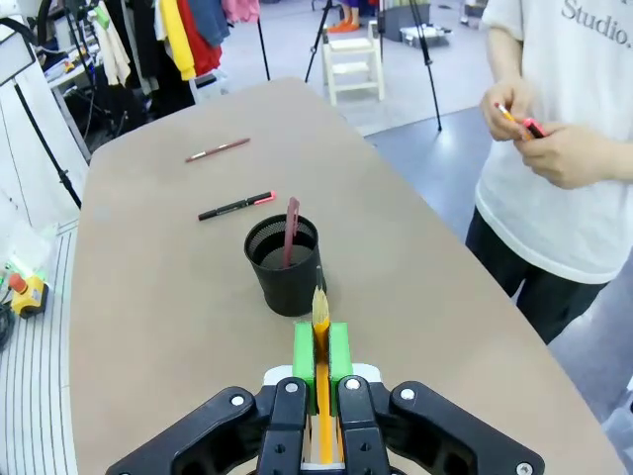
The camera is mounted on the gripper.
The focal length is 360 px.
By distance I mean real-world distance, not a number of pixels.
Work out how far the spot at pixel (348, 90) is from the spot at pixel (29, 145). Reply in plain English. Around 242.8 centimeters, point to point.
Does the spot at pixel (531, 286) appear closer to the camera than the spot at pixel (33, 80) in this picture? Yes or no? yes
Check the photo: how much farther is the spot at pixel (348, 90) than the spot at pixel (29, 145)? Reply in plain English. 155.7 centimeters farther.
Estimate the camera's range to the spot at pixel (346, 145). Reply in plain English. Estimated at 66.7 centimeters.
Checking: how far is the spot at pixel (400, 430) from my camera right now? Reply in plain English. Its depth is about 10.0 centimeters.
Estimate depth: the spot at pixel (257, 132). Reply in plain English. That's 74.4 centimeters.
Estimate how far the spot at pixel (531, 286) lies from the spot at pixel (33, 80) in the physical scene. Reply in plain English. Around 221.3 centimeters, point to point.
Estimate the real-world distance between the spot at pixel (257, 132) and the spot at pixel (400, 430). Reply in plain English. roughly 73.0 centimeters
